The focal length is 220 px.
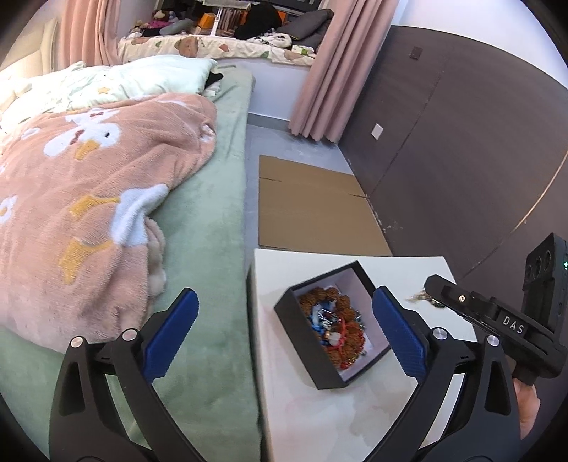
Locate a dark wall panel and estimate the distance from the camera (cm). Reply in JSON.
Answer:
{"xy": [462, 142], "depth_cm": 64.8}

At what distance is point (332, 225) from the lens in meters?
1.075

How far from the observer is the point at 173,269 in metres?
0.245

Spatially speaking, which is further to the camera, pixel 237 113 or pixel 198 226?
pixel 237 113

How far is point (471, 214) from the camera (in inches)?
24.26

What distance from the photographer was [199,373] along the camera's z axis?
0.178 meters

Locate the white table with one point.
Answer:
(320, 419)

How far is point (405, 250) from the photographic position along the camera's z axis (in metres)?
0.970

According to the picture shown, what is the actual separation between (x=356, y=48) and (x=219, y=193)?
56.66 inches

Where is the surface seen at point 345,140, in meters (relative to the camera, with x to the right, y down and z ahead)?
(0.503, -0.716, 1.644)

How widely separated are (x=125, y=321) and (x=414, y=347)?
23.7 cm

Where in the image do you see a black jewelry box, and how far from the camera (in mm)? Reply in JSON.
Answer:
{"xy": [312, 359], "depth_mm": 194}

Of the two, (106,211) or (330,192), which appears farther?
(330,192)

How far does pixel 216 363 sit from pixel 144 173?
264 millimetres

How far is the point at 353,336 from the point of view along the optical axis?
8.73 inches

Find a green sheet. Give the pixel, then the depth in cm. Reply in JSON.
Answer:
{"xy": [209, 249], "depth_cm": 28.4}

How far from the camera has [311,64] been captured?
48.60 inches

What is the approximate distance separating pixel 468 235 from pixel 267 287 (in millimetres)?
820

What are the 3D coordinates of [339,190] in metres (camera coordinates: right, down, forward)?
(0.336, -0.230, 1.298)

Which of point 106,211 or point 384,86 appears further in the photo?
point 384,86

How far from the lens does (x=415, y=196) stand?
93.1 cm
